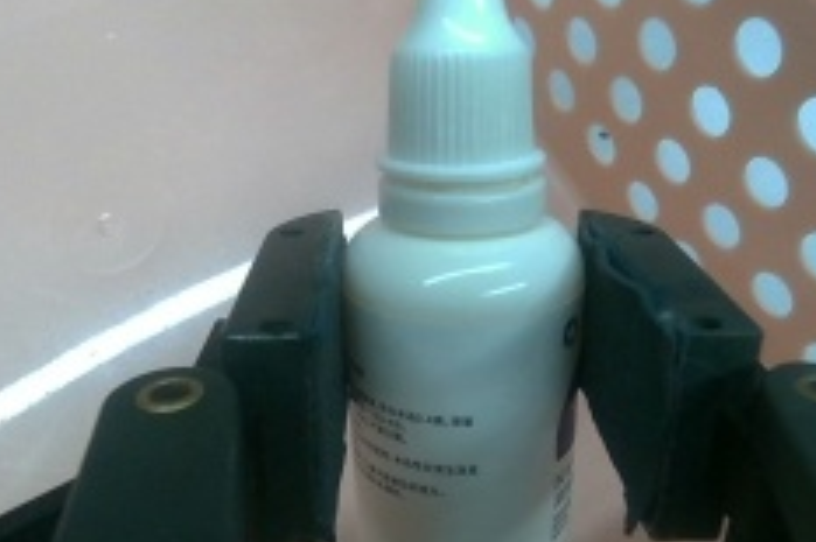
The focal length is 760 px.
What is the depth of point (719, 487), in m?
0.070
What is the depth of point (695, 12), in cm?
11.8
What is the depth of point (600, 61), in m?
0.145
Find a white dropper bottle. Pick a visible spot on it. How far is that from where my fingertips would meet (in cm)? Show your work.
Where the fingertips would meet: pixel (454, 293), depth ≈ 10.8 cm
White dropper bottle: pixel (464, 260), depth ≈ 8.0 cm
Ahead = object depth − fingertip depth = 8.0 − 10.8 = -2.8 cm
Right of the fingertips ≈ 0.0 cm
Down from the fingertips ≈ -0.2 cm
Straight-line distance = √(ahead² + right² + down²) = √((-2.8)² + 0.0² + (-0.2)²) = 2.8 cm
